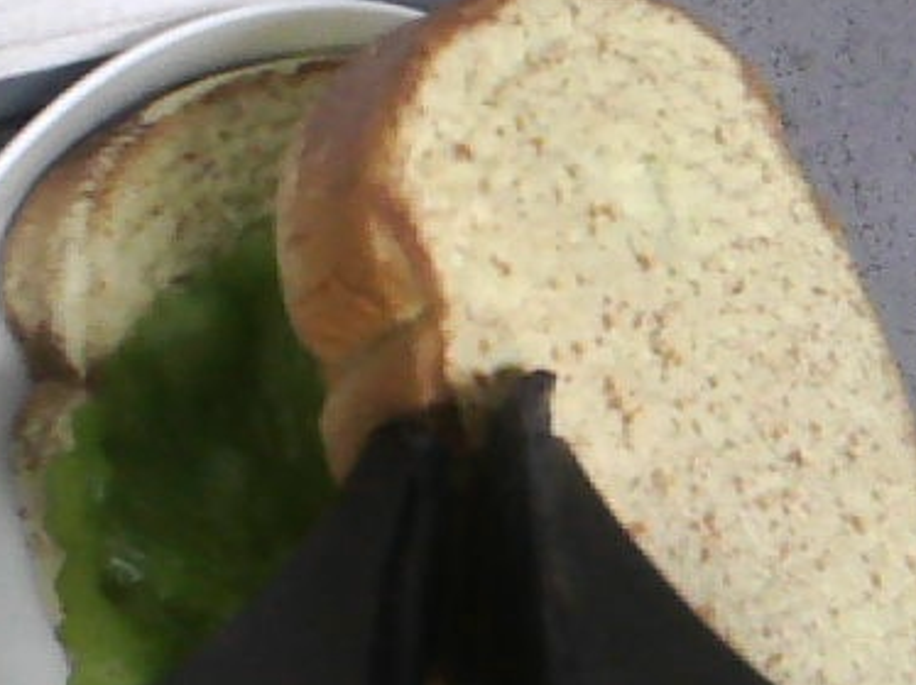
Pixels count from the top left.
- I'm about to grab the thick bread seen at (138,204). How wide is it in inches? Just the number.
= 0.9
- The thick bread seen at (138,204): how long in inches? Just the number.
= 2.4
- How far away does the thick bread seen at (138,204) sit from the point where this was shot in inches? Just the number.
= 6.4
